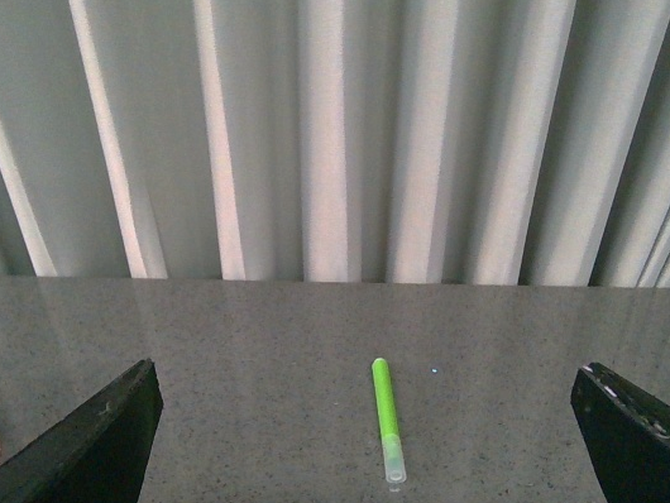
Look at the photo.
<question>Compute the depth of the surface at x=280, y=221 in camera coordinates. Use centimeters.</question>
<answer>About 66.7cm.</answer>
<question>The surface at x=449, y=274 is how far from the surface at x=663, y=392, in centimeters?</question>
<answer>Looks like 27.9cm.</answer>
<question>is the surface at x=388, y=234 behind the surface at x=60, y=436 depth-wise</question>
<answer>yes</answer>
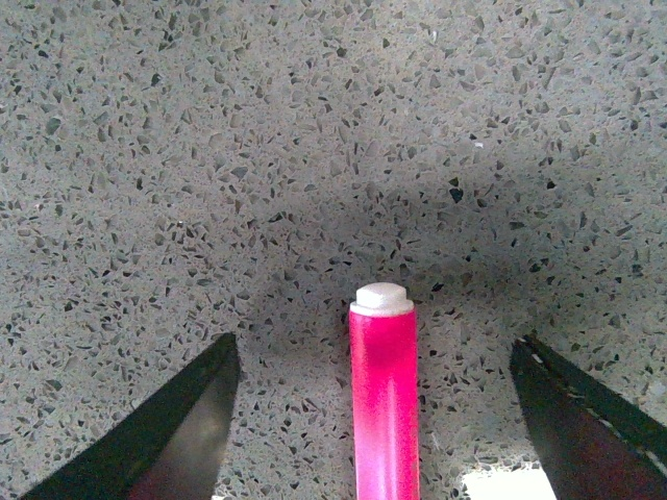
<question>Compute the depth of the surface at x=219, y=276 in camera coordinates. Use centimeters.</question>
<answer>About 10.6cm.</answer>
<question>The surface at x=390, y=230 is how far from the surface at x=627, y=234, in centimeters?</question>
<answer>Looks like 5.5cm.</answer>
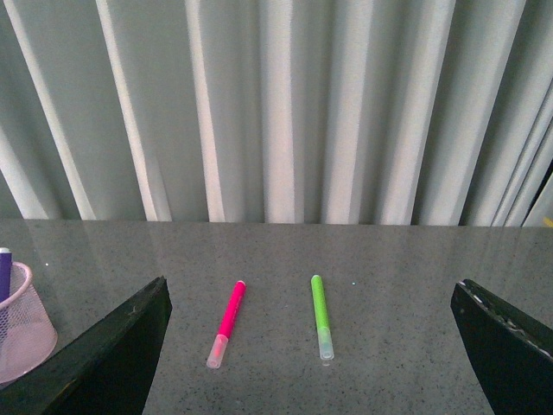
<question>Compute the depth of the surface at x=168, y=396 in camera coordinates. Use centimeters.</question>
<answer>About 35.5cm.</answer>
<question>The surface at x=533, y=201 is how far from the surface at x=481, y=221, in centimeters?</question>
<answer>Looks like 9.1cm.</answer>
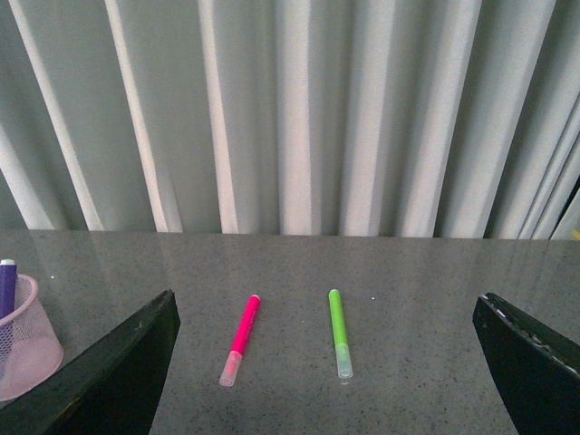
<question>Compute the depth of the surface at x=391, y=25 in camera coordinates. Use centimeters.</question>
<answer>About 48.7cm.</answer>
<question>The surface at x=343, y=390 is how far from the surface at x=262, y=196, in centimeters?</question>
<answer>Looks like 38.6cm.</answer>
